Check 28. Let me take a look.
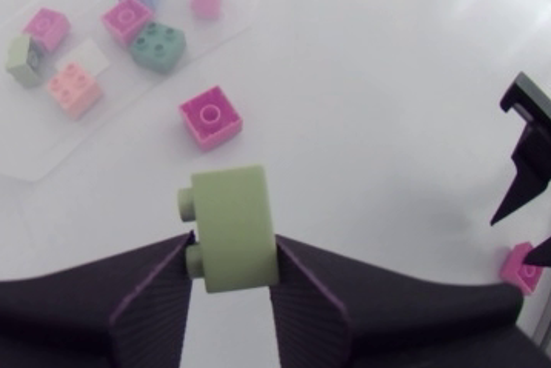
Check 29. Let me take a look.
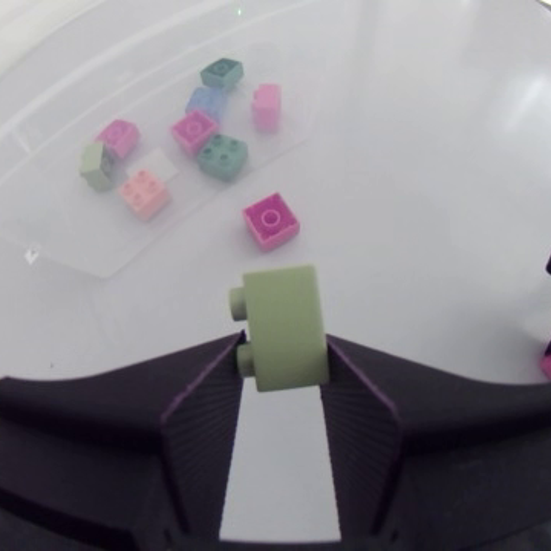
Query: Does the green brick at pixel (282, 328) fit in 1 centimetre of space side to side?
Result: no
